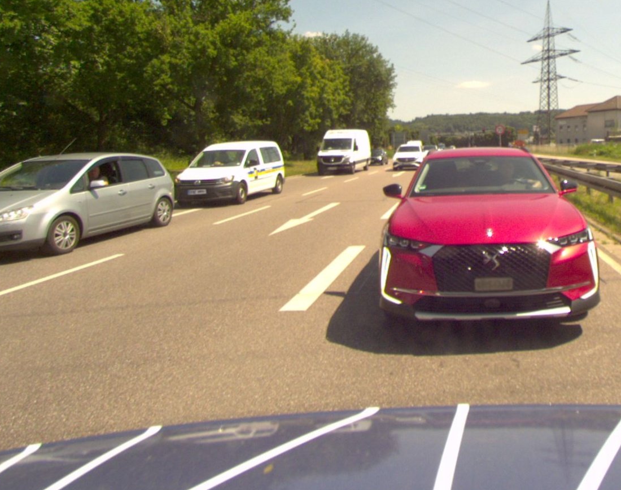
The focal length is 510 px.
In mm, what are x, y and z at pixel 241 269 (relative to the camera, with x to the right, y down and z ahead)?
(-839, 297, 8011)

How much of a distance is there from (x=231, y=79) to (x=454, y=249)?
945 inches

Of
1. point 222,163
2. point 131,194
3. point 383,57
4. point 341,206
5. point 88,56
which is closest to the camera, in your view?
point 131,194

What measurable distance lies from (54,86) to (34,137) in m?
3.40

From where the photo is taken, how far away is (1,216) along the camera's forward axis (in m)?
9.03

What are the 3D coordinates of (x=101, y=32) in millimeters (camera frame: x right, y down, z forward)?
(-8568, -9228, 24438)

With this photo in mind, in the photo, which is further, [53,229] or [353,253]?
[53,229]

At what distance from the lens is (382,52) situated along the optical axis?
168 ft

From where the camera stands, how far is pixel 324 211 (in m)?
13.6

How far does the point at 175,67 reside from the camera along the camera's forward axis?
22278mm

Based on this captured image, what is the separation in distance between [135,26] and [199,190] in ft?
33.7

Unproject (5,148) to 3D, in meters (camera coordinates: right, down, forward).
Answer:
(-13.65, -4.94, 29.28)

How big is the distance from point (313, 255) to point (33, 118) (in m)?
26.8

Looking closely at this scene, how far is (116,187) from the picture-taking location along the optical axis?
35.3 feet

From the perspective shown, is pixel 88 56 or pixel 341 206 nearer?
pixel 341 206

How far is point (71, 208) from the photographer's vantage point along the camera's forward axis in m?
9.67

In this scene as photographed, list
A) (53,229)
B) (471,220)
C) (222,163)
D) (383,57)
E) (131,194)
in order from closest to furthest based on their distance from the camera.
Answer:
(471,220) < (53,229) < (131,194) < (222,163) < (383,57)

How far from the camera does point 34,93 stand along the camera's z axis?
3212 cm

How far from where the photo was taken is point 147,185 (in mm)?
11580

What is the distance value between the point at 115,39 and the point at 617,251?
23334mm

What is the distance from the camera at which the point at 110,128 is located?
33.8 meters

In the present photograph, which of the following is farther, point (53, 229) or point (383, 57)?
point (383, 57)

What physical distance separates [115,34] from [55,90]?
8883mm
